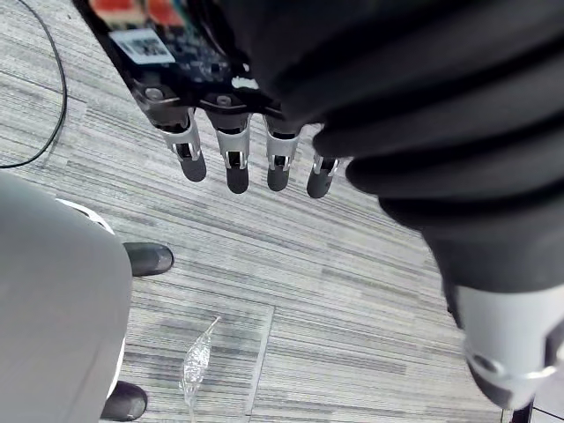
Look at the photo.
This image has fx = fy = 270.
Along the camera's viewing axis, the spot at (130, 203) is 547 millimeters out.
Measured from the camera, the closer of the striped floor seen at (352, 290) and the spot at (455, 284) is the spot at (455, 284).
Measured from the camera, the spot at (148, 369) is 541 millimeters away.
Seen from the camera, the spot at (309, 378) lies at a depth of 663 millimeters.
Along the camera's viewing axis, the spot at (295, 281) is 664 millimeters out.
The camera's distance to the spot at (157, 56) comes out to 93 millimeters.
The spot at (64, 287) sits 150 millimeters from the camera.
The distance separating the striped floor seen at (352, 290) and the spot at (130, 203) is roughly 570 millimeters.
